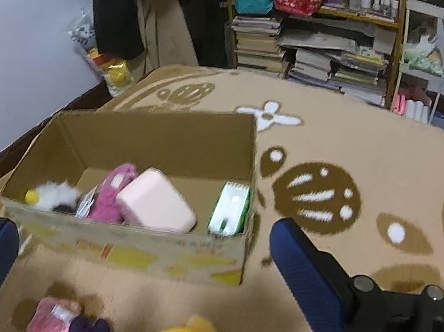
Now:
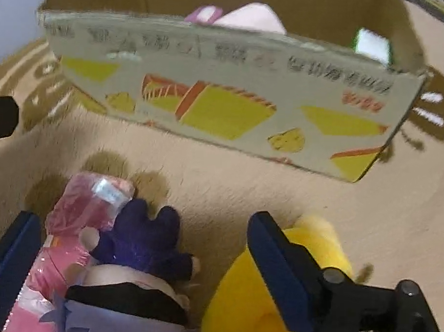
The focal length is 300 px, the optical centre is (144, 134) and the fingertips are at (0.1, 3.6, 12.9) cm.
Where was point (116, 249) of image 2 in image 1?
out of view
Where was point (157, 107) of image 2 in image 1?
[89, 252]
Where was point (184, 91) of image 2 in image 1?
[101, 247]
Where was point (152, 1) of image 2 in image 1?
[85, 157]
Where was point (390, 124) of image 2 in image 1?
[237, 259]
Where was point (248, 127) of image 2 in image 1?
[148, 264]
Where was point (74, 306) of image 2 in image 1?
out of view
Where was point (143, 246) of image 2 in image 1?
out of view
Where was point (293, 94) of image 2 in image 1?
[163, 251]
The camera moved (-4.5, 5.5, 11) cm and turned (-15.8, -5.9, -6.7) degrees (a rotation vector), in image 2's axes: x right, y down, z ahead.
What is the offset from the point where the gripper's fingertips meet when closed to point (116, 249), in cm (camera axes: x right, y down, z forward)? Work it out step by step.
In image 1: out of view, so can't triangulate
Estimated depth ≈ 15.5 cm
Right of the camera ≈ -1.6 cm
Down from the camera ≈ 6.3 cm
Offset = (right, down, depth) − fingertips = (-1.6, 6.3, 15.5) − (0.1, 3.6, 12.9) = (-1.7, 2.7, 2.6) cm
Would closing now pinch that exact spot? no
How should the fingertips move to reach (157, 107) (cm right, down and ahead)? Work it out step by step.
In image 1: (89, 252)
Lens distortion: too large to triangulate
Estimated depth ≈ 21.8 cm
Right of the camera = (x − centre x) × depth / focal length = (157 − 144) × 21.8 / 300 = 0.9 cm
Down from the camera = (y − centre y) × depth / focal length = (107 − 134) × 21.8 / 300 = -2.0 cm
Offset = (right, down, depth) − fingertips = (0.9, -2.0, 21.8) − (0.1, 3.6, 12.9) = (0.8, -5.6, 8.9) cm
Would closing now pinch that exact spot? no
